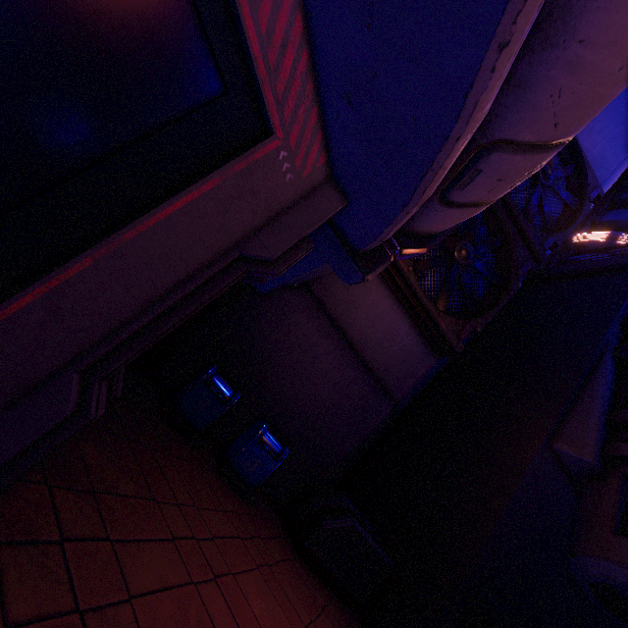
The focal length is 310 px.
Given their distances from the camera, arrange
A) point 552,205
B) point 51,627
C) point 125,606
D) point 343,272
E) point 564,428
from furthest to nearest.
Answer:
1. point 552,205
2. point 564,428
3. point 343,272
4. point 125,606
5. point 51,627

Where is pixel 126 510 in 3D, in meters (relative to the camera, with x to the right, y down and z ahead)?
(-1.69, 1.76, 2.82)

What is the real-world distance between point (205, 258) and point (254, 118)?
2.87 feet

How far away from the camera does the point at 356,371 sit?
8.46 metres

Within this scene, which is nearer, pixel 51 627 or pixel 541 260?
pixel 51 627

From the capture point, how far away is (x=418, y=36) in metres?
1.29

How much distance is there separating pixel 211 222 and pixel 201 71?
2.42 ft

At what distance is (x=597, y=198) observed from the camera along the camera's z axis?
35.1ft

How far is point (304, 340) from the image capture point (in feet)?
26.2

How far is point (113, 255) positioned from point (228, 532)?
4.25 m

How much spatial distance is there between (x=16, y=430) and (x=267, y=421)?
6279 millimetres

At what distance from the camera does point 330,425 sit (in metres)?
8.18

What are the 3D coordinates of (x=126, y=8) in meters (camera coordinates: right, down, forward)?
(-0.76, -1.24, 1.28)

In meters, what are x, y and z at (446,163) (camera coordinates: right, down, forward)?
(0.70, -0.79, 1.65)

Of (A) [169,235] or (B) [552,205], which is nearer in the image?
(A) [169,235]

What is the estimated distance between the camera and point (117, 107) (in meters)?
1.42

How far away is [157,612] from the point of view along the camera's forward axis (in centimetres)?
228

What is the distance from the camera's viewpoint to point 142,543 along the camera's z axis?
2691 mm

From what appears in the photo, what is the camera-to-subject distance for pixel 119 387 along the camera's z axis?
2.52m

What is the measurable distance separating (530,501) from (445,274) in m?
5.81

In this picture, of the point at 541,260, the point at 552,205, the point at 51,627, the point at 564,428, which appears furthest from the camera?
the point at 552,205

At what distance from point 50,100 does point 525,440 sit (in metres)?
9.94

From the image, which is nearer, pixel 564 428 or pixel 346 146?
pixel 346 146
